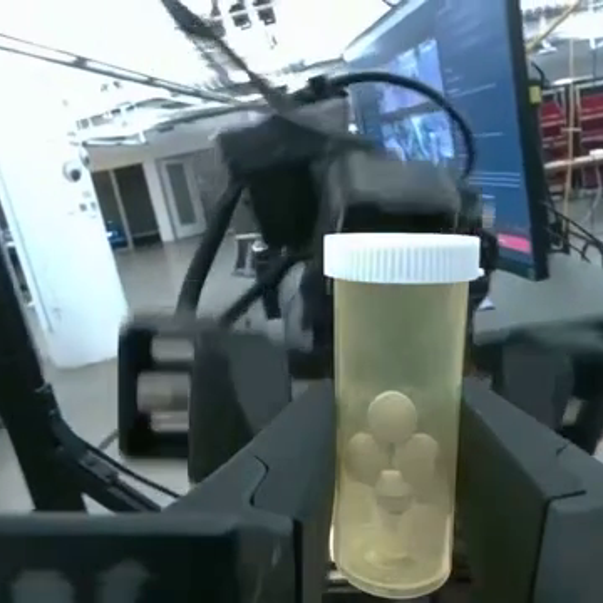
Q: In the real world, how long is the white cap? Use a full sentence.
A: End to end, the white cap spans about 2.6 cm.
